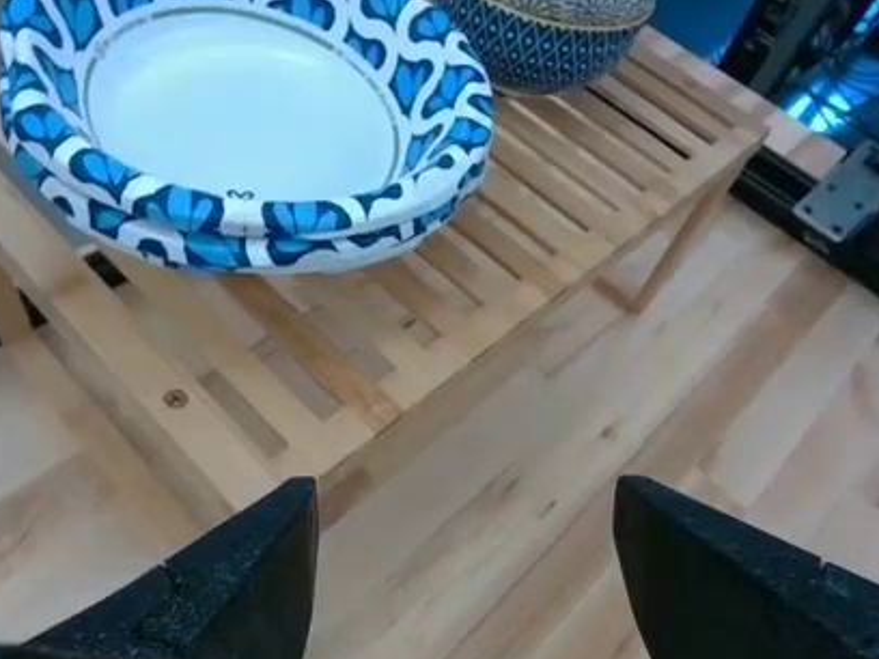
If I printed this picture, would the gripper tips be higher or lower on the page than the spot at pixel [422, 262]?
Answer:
Lower
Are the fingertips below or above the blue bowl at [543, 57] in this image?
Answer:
Below
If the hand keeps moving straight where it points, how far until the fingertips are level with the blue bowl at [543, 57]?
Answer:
30 cm
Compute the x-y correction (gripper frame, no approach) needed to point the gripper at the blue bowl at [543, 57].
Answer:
Right 6 cm, up 9 cm
